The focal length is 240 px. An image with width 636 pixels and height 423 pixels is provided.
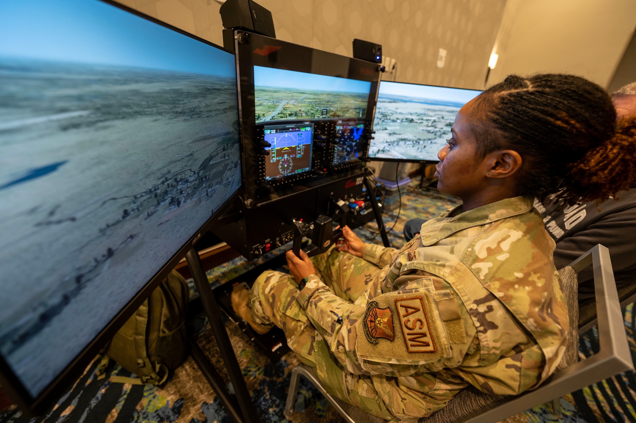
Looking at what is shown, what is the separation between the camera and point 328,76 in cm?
115

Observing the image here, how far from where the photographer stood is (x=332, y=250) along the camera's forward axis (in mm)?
1319

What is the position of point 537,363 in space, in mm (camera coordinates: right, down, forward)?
(436, 303, 481)

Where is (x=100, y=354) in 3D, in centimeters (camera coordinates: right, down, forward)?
(-104, 68, 116)

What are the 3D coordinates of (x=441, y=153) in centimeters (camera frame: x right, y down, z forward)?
(42, -20, 83)

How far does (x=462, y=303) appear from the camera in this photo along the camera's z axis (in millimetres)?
514

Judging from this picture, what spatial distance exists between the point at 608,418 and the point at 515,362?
1216 millimetres

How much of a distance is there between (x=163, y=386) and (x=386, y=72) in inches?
110

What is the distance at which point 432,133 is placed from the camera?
81.2 inches

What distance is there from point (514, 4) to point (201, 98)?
5303mm

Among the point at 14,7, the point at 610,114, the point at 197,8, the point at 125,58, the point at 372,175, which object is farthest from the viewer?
the point at 372,175

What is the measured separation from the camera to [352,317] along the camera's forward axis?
0.73 m

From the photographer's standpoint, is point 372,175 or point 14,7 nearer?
point 14,7

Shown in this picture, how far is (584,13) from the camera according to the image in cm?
335

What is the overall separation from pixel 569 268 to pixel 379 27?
2176 mm

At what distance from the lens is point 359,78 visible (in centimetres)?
133

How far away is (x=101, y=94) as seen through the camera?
1.17 ft

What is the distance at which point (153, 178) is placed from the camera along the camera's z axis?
489 millimetres

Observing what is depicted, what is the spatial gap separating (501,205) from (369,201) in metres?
1.20

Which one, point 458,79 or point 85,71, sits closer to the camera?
point 85,71

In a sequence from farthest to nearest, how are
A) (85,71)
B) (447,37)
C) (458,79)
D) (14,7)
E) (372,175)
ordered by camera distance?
(458,79), (447,37), (372,175), (85,71), (14,7)

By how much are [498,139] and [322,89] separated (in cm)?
82
